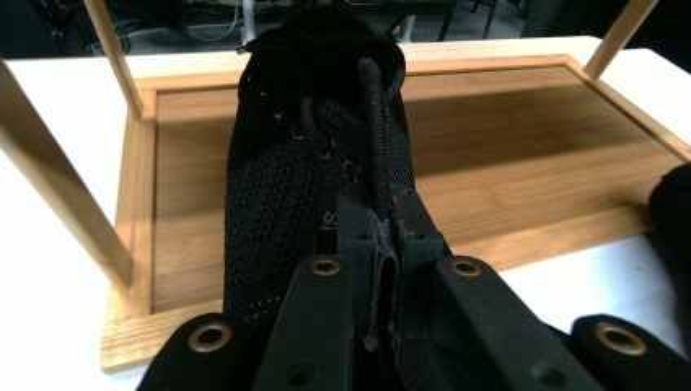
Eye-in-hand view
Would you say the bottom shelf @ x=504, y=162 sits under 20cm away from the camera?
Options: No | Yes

No

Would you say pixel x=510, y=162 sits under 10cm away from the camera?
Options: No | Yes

No

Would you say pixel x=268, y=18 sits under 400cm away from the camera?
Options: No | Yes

Yes

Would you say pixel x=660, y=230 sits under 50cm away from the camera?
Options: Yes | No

Yes

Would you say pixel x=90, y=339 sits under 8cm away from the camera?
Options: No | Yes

No

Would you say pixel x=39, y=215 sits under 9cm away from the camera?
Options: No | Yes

No

